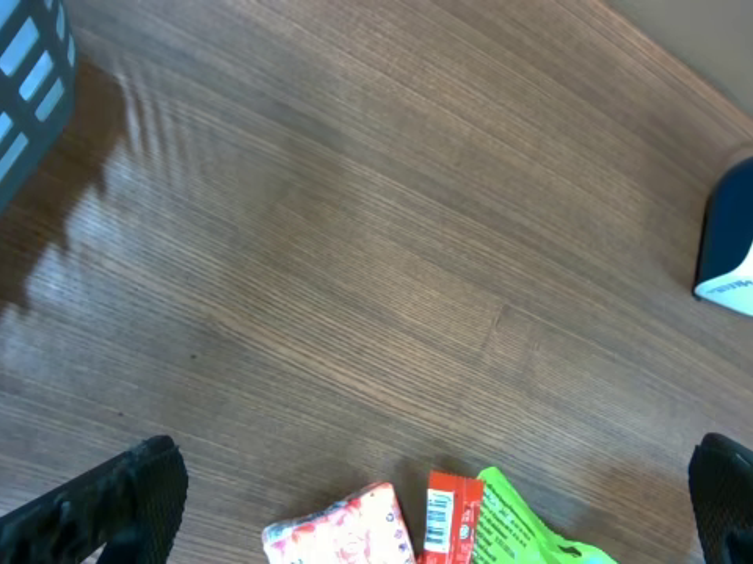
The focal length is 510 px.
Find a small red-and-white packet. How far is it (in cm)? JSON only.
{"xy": [455, 492], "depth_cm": 30.5}
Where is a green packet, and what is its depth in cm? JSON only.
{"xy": [513, 539], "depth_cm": 31.4}
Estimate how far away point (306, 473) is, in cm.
29.9
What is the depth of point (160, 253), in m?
0.289
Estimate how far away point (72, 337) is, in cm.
26.8
